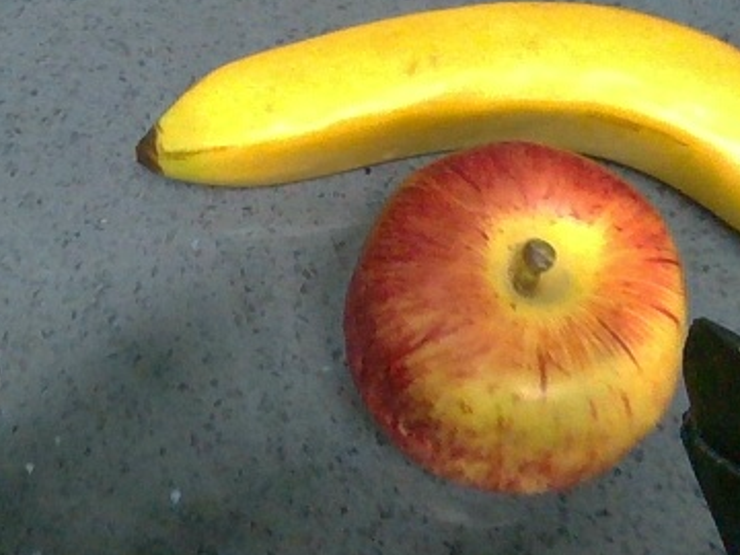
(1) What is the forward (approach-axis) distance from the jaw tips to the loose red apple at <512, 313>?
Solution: 41 millimeters
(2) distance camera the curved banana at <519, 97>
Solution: 214 millimeters
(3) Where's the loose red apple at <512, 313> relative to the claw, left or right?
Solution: Right
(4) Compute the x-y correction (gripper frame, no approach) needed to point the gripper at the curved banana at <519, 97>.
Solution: Right by 62 millimeters, down by 23 millimeters
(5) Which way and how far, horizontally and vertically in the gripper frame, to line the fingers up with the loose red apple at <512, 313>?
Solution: Right by 40 millimeters, down by 31 millimeters
